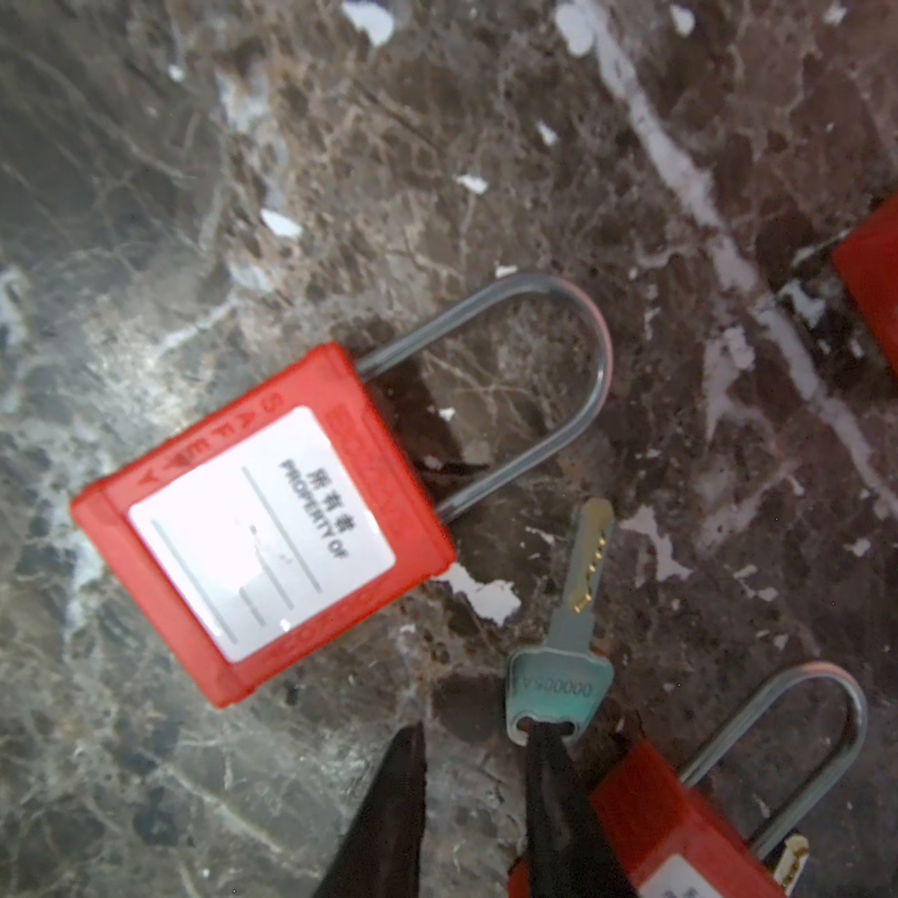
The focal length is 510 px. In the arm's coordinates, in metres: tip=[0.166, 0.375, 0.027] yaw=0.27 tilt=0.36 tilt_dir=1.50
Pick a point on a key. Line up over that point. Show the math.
Key: at (560, 678)
Where the gripper would land: (457, 703)
Offset right in the picture ~ 0.022 m
Offset up in the picture ~ 0.004 m
Picture right, in the arm's axes = (cos(yaw), sin(yaw)) = (cos(0.27), sin(0.27)) = (0.964, 0.267)
Picture up, in the arm's axes = (-sin(yaw), cos(yaw)) = (-0.267, 0.964)
Move = offset right * picture right + offset up * picture up = 0.022 * (0.964, 0.267) + 0.004 * (-0.267, 0.964) = (0.020, 0.010) m
New position = tip + move = (0.166, 0.375) + (0.020, 0.010) = (0.186, 0.385) m
Length of the move = sqrt(0.020**2 + 0.010**2) = 0.022 m
Lined up before moving (within 0.02 m)? 0.022 >= 0.02, so no
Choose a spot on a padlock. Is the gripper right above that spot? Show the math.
Padlock: at (270, 525)
Where the gripper would land: (457, 703)
Offset right in the picture ~ -0.032 m
Offset up in the picture ~ 0.042 m
Picture right, in the arm's axes = (cos(yaw), sin(yaw)) = (cos(0.27), sin(0.27)) = (0.964, 0.267)
Picture up, in the arm's axes = (-sin(yaw), cos(yaw)) = (-0.267, 0.964)
Move = offset right * picture right + offset up * picture up = -0.032 * (0.964, 0.267) + 0.042 * (-0.267, 0.964) = (-0.042, 0.032) m
New position = tip + move = (0.166, 0.375) + (-0.042, 0.032) = (0.124, 0.407) m
Length of the move = sqrt((-0.042)**2 + 0.032**2) = 0.053 m
Lined up (within 0.02 m)? 0.053 >= 0.02, so no
